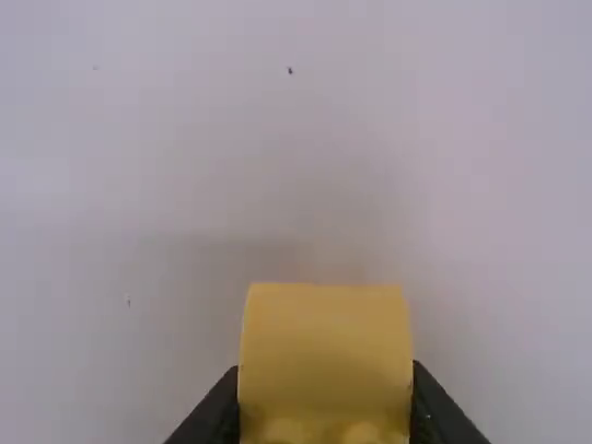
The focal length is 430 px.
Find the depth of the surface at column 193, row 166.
11.7 centimeters, roughly.
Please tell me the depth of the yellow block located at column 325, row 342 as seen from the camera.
Roughly 8.0 centimeters from the viewpoint.
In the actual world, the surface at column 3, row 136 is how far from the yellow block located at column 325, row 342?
About 10.7 centimeters, straight-line.
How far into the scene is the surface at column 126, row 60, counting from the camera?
11.8 centimeters, roughly.
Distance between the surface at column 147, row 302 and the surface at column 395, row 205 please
Looks like 7.3 centimeters.
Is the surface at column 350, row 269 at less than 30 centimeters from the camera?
yes
